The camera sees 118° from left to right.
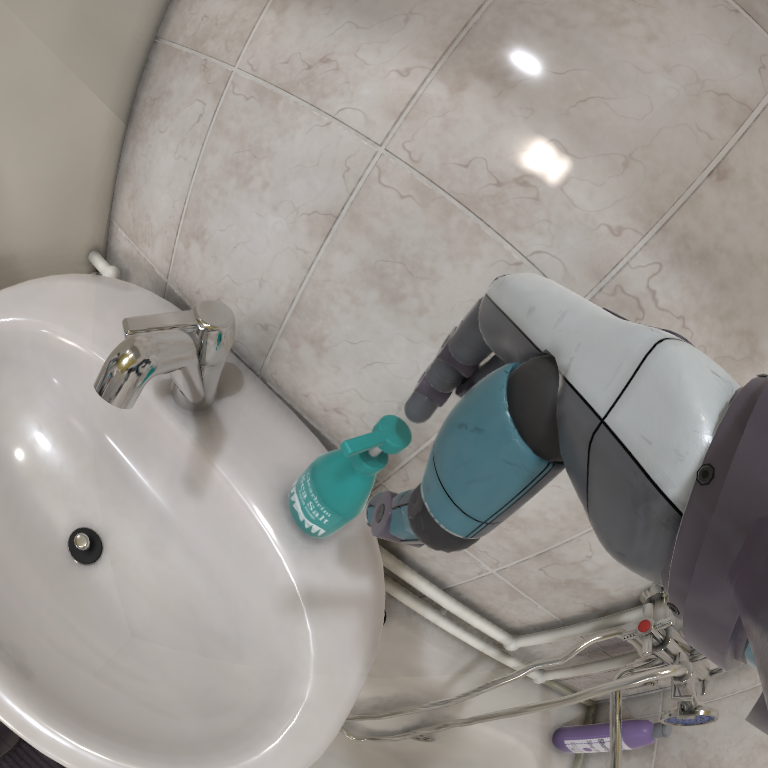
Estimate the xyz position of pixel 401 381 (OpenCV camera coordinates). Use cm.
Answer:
(1.7, -0.2, 36.2)

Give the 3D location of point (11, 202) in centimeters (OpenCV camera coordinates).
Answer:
(-48.1, -23.4, 26.7)

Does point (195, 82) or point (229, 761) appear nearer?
point (229, 761)

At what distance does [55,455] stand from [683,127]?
690 millimetres

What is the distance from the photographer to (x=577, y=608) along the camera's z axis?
413 mm

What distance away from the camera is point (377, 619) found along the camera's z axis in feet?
1.093

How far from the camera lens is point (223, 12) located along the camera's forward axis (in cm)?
22.9

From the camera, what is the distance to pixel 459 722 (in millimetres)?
386

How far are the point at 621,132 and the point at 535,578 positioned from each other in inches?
19.33

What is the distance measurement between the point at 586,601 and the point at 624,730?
0.359 meters

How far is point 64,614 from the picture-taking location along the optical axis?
9.30 inches

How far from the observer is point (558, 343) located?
0.300 ft

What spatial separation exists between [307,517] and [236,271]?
0.905 ft

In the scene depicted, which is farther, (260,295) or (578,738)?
(578,738)

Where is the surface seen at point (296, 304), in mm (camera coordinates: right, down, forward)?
(-90, -82, 373)

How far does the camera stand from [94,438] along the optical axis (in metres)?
0.361

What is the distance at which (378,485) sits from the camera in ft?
1.486

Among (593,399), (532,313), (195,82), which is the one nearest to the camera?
(593,399)

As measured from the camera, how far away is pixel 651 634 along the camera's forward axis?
274 mm

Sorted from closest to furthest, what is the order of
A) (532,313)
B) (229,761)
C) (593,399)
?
1. (593,399)
2. (532,313)
3. (229,761)

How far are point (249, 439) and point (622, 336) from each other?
0.381m

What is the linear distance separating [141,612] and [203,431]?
225mm

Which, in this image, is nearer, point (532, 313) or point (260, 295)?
point (532, 313)
